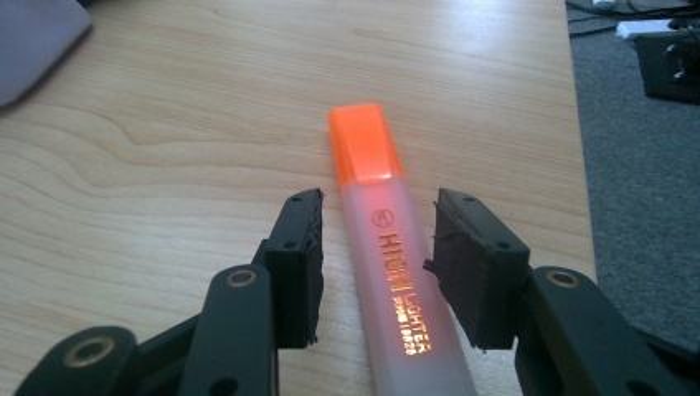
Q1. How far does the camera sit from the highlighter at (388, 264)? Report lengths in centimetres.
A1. 9.0 cm

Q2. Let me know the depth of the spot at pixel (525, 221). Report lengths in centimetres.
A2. 13.4 cm

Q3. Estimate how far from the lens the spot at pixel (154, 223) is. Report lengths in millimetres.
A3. 136 mm

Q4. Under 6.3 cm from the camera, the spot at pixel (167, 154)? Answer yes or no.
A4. no

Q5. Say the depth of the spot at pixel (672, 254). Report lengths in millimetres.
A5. 842 mm

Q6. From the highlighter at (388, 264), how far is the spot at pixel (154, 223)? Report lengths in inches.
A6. 3.8 in

